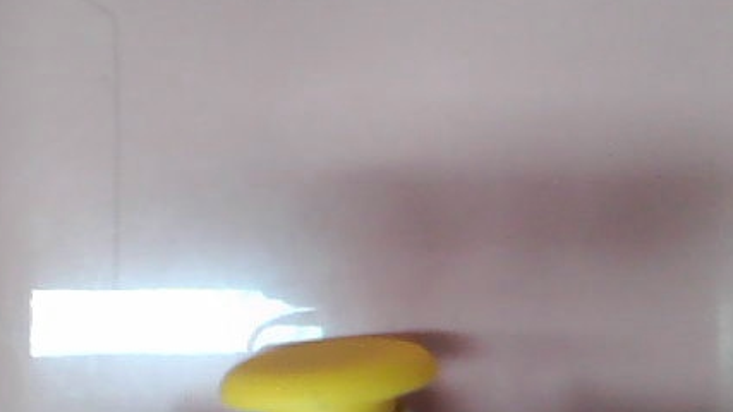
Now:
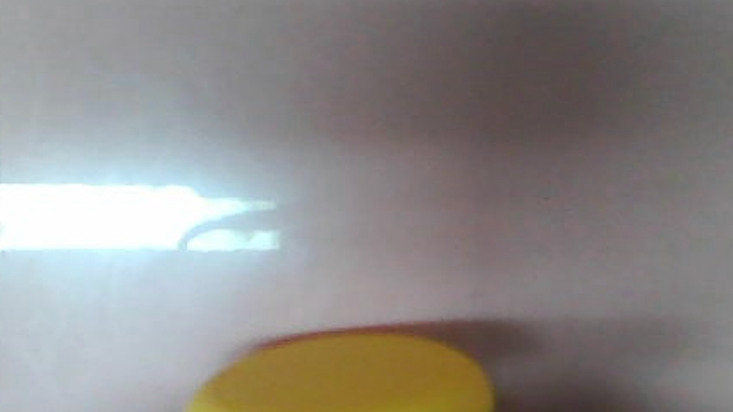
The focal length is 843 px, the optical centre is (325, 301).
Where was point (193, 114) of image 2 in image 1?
[264, 240]
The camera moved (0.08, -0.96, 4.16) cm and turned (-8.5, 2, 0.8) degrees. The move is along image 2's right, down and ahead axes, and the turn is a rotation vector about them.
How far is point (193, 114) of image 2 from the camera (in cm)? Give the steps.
In image 1: (264, 240)
Lens distortion: small
Without the rotation = (264, 240) rotated by (8.5, -2, -0.8) degrees = (231, 113)
Disparity in x = 231 - 193 = 38 px
Pixels from centre = 231 - 325 = -94 px
Depth = (focal length * move right - pixels from centre * move ahead) / disparity = (843 * 0.08 - (-94) * 4.16) / 38 = (67.44 - (-391.04)) / 38 = 458.48 / 38 = 12.1 cm
